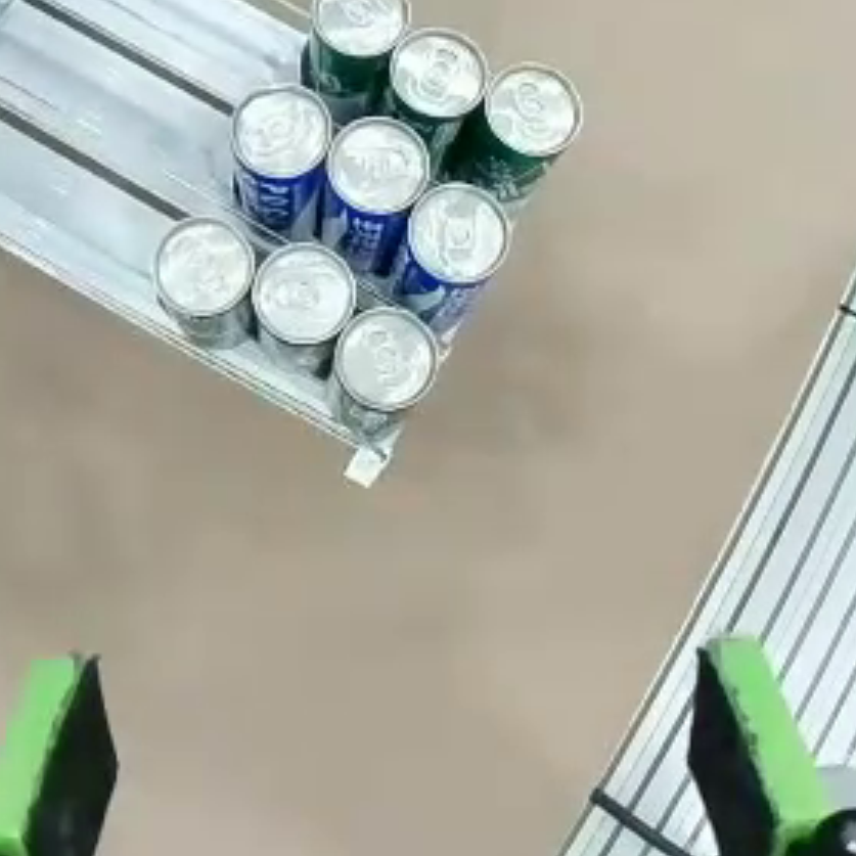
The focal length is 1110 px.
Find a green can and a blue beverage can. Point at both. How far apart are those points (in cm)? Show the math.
Green can: pixel (526, 124), depth ≈ 56.1 cm
Blue beverage can: pixel (375, 170), depth ≈ 54.9 cm
Offset across the image ≈ 8.1 cm
Depth offset = 56.1 − 54.9 = 1.2 cm
Distance = √(offset across the image² + depth offset²) = √(8.1² + 1.2²) = 8.2 cm
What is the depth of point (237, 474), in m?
0.653
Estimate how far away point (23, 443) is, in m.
0.641
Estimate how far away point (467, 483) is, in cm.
66.7
